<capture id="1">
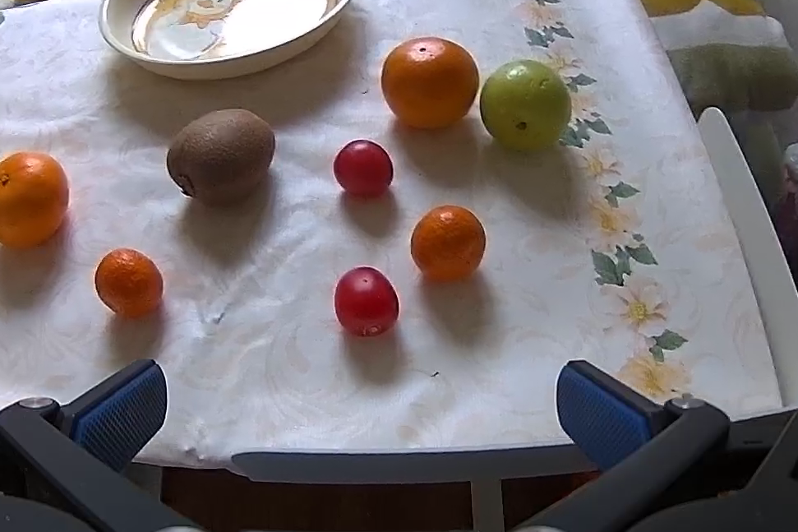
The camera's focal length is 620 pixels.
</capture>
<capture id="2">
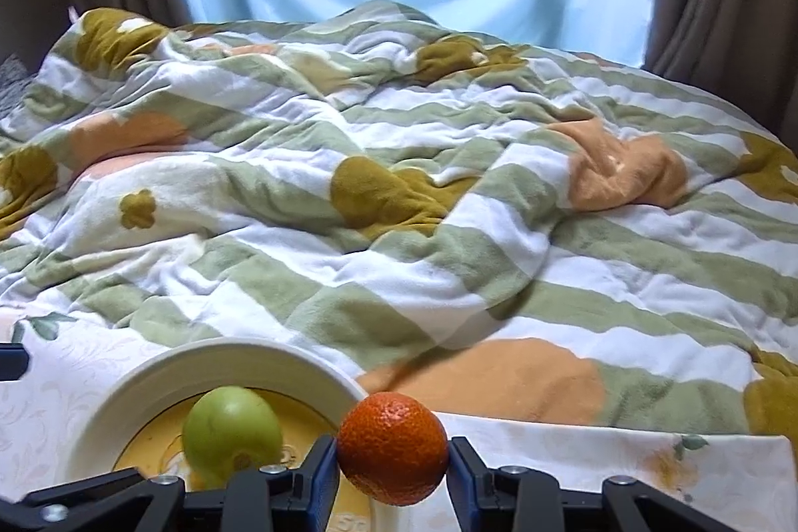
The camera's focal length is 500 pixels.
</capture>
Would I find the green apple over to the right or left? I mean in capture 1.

Right.

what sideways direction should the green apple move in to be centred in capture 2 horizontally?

Right.

